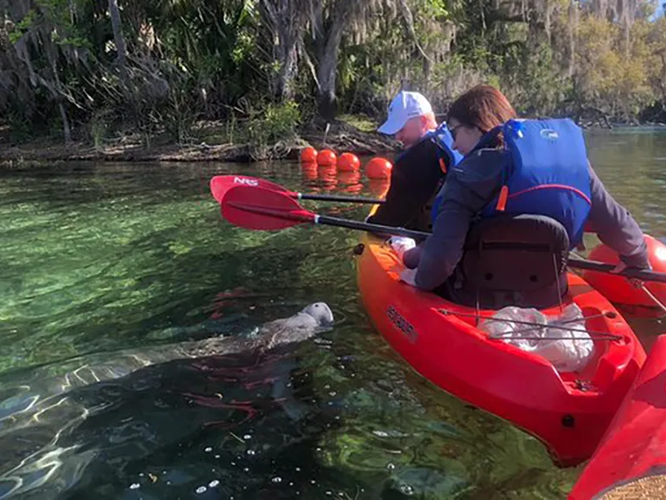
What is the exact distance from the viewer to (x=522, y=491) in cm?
260

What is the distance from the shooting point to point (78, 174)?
14268 millimetres

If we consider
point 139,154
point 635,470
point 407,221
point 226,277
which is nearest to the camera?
point 635,470

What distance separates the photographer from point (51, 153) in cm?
1951

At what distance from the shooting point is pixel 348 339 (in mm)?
4166

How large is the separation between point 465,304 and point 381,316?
0.71 meters

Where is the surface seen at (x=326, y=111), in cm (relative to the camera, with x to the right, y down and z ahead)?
(-25, -491, 2071)

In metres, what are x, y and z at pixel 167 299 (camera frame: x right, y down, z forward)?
(-1.44, 0.43, 5.00)

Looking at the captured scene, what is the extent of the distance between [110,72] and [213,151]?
521 cm

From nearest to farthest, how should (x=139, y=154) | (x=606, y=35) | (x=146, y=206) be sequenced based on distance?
(x=146, y=206) < (x=139, y=154) < (x=606, y=35)

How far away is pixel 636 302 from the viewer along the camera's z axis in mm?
4714

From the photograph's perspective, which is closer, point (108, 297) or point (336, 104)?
point (108, 297)

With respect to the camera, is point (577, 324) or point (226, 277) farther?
point (226, 277)

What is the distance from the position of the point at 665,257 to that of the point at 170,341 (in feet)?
12.2

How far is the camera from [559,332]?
9.98ft

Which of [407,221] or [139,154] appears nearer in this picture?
[407,221]

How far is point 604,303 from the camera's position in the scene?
140 inches

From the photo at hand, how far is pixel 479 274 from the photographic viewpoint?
336 cm

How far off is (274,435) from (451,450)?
0.88m

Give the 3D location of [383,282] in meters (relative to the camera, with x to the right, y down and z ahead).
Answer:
(0.35, 0.22, 4.06)

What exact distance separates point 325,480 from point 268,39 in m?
18.8

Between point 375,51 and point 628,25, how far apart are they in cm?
935

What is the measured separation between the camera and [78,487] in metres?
2.54
